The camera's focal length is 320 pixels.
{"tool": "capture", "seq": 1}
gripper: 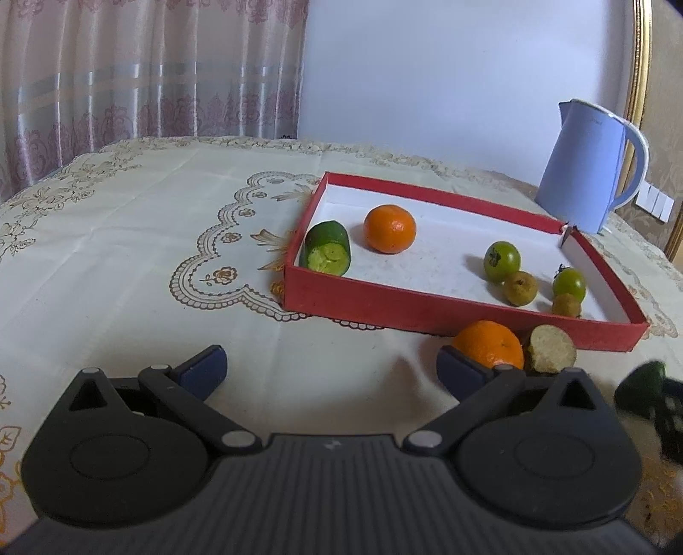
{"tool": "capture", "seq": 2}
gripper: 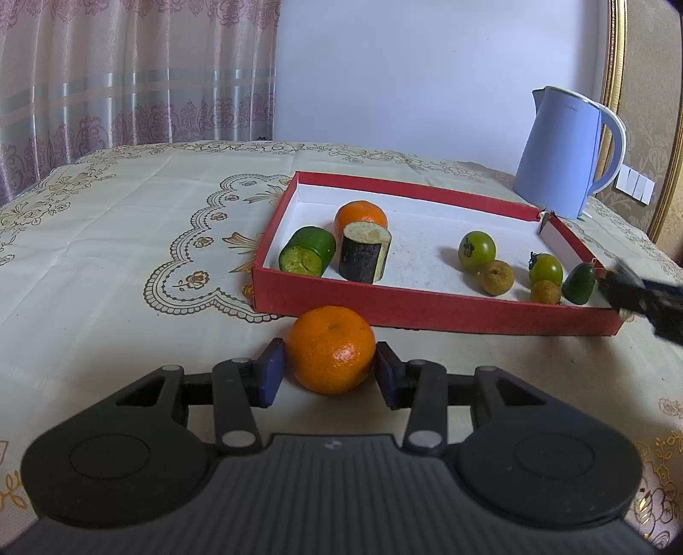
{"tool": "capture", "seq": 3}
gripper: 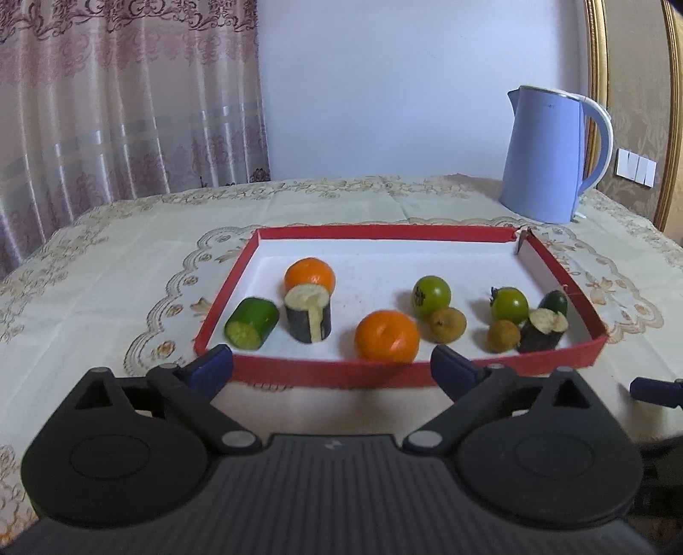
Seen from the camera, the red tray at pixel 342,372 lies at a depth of 19.1 cm.
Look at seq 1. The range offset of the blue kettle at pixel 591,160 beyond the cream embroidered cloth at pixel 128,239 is 15.1 cm.
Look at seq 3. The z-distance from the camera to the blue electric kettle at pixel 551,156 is 41.1 cm.
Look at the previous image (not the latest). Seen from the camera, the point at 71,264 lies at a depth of 20.8 cm.
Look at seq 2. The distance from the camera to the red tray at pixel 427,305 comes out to 18.1 cm.
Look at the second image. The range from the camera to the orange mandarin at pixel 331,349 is 13.2 cm.
